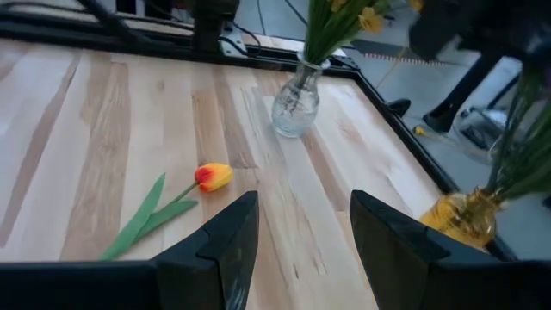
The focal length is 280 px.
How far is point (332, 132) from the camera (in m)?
0.528
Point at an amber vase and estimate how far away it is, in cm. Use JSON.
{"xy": [460, 216], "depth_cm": 30.3}
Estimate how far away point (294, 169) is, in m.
0.429
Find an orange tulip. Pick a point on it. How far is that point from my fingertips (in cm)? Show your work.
Where the fingertips would meet: pixel (307, 202), depth ~ 10.9 cm
Orange tulip: pixel (213, 173), depth ~ 34.7 cm
Forward = object depth - fingertip depth = 34.7 - 10.9 = 23.8 cm
Right of the fingertips ~ -9.4 cm
Down from the fingertips ~ 0.4 cm
Total distance = sqrt(forward**2 + right**2 + down**2) = sqrt(23.8**2 + (-9.4)**2 + 0.4**2) = 25.6 cm
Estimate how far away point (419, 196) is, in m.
0.461
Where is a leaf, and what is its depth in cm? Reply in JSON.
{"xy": [123, 241], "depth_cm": 28.2}
